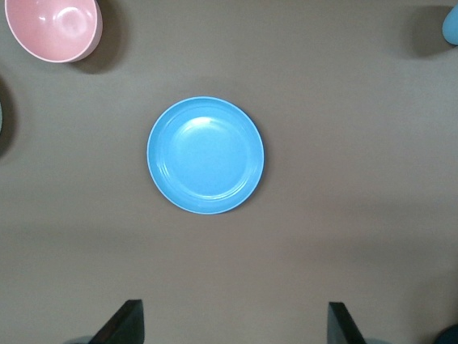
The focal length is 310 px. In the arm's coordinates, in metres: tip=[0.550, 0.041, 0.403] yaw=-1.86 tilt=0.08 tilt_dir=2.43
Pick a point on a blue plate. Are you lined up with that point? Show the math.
Blue plate: at (205, 153)
Spot straight below the gripper: (258, 187)
Offset right in the image ~ -0.089 m
Offset up in the image ~ 0.061 m
Image right, in the arm's axes = (cos(yaw), sin(yaw)) = (cos(-1.86), sin(-1.86)) = (-0.285, -0.958)
Image up, in the arm's axes = (-sin(yaw), cos(yaw)) = (0.958, -0.285)
Move = offset right * image right + offset up * image up = -0.089 * (-0.285, -0.958) + 0.061 * (0.958, -0.285) = (0.084, 0.068) m
Goal = tip + move = (0.550, 0.041) + (0.084, 0.068) = (0.634, 0.109) m
Length of the move = sqrt(0.084**2 + 0.068**2) = 0.108 m
Lined up (within 0.02 m)? 0.108 >= 0.02, so no
